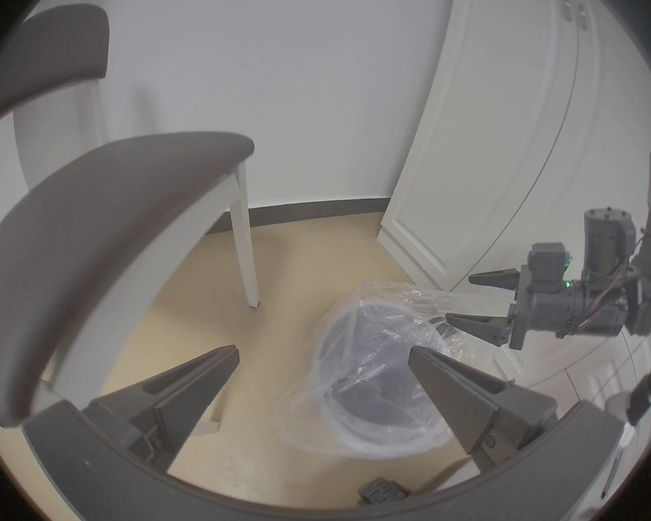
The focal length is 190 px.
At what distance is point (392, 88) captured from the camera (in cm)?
54.7

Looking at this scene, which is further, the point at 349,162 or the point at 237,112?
the point at 349,162

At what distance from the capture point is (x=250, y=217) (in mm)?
727

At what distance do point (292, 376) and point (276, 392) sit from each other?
0.179 feet

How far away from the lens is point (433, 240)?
579 millimetres

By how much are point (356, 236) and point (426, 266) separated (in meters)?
0.341

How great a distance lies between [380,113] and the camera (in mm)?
620

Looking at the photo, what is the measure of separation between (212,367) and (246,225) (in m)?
0.301

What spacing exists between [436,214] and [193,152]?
2.077ft

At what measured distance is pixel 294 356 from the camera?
17.59 inches

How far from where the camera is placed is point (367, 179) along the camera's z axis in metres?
0.856

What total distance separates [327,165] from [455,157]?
1.550 ft

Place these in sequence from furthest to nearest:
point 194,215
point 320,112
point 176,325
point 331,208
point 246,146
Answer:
point 331,208
point 320,112
point 176,325
point 246,146
point 194,215

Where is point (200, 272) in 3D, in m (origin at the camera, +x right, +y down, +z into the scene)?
(-0.419, 0.041, 0.555)

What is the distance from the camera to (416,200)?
602 mm

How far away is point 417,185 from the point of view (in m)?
0.580

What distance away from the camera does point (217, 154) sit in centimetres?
16.1

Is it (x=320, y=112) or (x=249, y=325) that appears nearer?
(x=249, y=325)

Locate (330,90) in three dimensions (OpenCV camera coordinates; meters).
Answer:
(0.018, -0.569, 0.491)

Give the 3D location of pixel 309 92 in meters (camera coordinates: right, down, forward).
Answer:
(-0.049, -0.541, 0.475)

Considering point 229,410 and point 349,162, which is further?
point 349,162

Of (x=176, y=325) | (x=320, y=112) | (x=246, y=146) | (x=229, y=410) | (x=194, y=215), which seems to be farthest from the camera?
(x=320, y=112)

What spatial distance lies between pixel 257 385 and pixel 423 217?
27.45 inches
